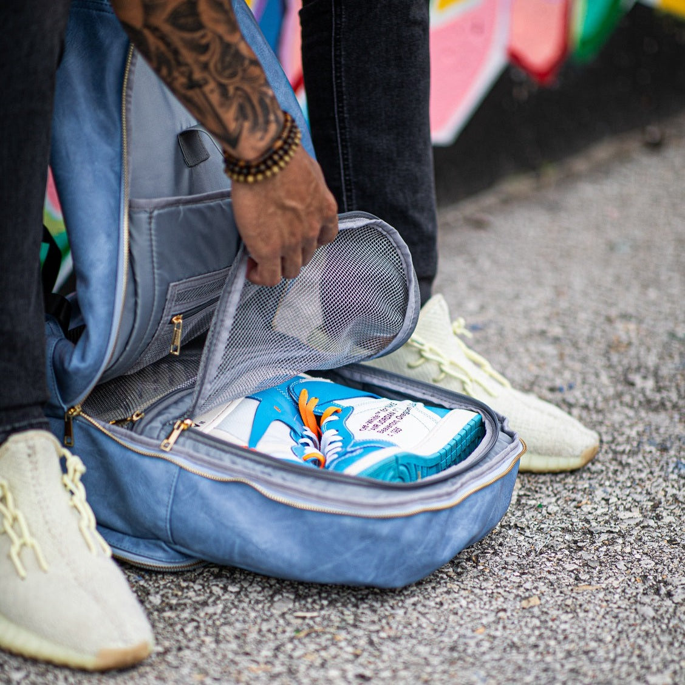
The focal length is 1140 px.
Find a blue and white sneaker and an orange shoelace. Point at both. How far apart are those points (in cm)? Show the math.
Blue and white sneaker: at (347, 431), depth ≈ 105.4 cm
Orange shoelace: at (314, 427), depth ≈ 109.1 cm
Offset across the image ≈ 3.1 cm
Depth offset = 109.1 − 105.4 = 3.7 cm
Distance = √(offset across the image² + depth offset²) = √(3.1² + 3.7²) = 4.8 cm
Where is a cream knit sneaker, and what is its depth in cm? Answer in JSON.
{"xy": [490, 389], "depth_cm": 124.7}
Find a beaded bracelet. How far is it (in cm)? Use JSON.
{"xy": [266, 158], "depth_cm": 96.4}
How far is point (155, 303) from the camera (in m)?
0.99
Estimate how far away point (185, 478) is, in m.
0.99
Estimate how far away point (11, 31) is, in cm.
89.9
